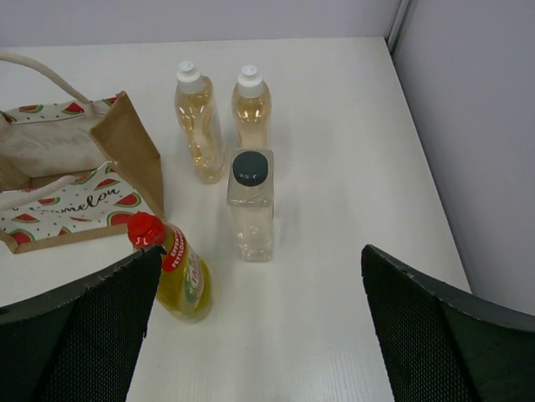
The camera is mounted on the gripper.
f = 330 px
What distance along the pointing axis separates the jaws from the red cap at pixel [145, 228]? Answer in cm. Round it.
Looks like 7 cm.

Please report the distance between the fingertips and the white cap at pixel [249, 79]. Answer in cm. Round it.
I'd put it at 28 cm.

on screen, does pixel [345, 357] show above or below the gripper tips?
In the photo, pixel [345, 357] is below the gripper tips.

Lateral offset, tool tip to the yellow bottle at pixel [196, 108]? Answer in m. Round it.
0.08 m left.

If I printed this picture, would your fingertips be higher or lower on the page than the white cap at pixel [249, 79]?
The fingertips are lower in the picture.

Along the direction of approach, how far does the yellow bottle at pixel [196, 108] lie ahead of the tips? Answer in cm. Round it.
27 cm along the approach axis.

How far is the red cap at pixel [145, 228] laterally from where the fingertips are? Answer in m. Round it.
It's 0.09 m left.

